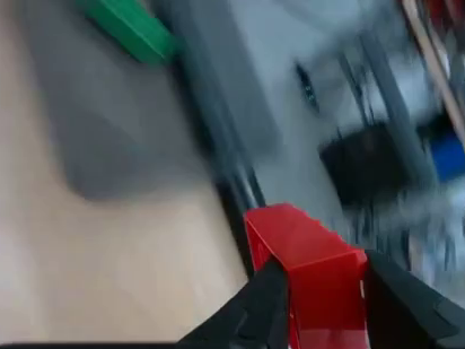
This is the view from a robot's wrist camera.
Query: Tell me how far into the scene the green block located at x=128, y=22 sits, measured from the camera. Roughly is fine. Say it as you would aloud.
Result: Twenty-seven centimetres
